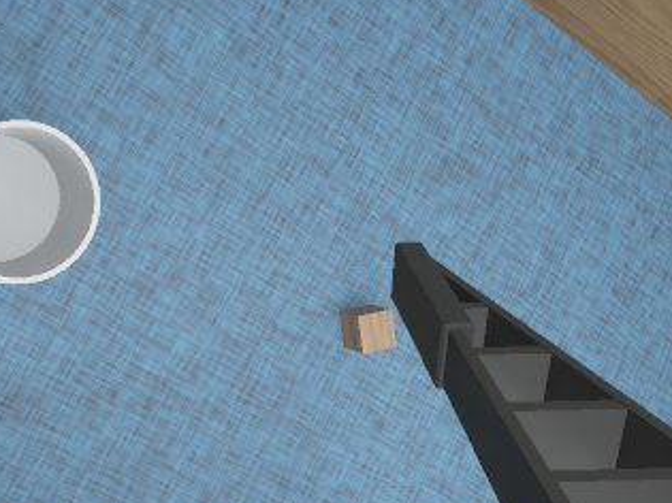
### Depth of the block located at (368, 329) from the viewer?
60.5 centimeters.

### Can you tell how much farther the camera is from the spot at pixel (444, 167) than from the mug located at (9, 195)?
15.9 centimeters.

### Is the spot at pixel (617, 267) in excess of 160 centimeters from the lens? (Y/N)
N.

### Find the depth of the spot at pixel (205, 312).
57.4 centimeters.

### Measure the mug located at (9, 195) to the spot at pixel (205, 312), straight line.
15.2 centimeters.

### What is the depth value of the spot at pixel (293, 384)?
61.0 centimeters.

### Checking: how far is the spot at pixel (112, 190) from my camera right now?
53.5 centimeters.

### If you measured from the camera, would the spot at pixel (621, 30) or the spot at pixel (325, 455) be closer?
The spot at pixel (325, 455).

